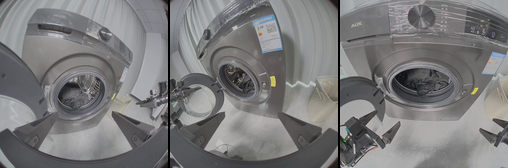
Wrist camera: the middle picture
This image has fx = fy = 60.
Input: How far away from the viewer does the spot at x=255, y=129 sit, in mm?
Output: roughly 485 mm
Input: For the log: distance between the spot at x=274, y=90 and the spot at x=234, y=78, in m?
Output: roughly 0.52 m
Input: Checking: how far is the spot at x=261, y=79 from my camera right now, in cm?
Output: roughly 27 cm
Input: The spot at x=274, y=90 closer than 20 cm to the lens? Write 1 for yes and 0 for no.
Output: 0
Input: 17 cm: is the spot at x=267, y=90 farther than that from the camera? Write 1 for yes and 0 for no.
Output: 1
